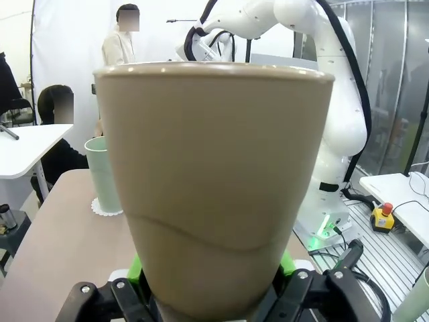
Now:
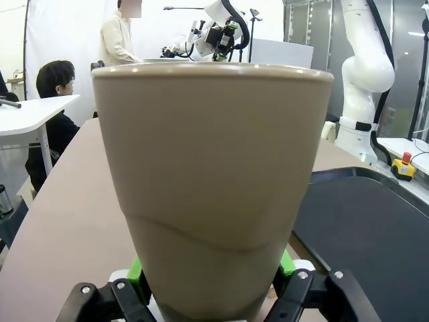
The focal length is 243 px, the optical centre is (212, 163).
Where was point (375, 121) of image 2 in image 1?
[346, 180]
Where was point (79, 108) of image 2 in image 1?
[86, 118]
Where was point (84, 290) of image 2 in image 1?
on the gripper
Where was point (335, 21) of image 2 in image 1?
hidden
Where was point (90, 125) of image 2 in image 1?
[60, 185]
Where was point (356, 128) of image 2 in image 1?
[321, 188]
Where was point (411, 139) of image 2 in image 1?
[407, 174]
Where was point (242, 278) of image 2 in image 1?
on the gripper
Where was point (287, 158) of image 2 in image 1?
on the gripper
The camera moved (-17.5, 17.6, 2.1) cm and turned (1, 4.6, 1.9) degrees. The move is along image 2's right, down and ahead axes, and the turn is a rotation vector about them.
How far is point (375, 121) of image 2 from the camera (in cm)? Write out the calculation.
Same point in image 1: (346, 180)
Lens distortion: too large to triangulate
Estimated depth ≈ 64.1 cm
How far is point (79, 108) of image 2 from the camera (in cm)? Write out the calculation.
Same point in image 1: (86, 118)
Lens distortion: too large to triangulate
Estimated depth ≈ 217.7 cm
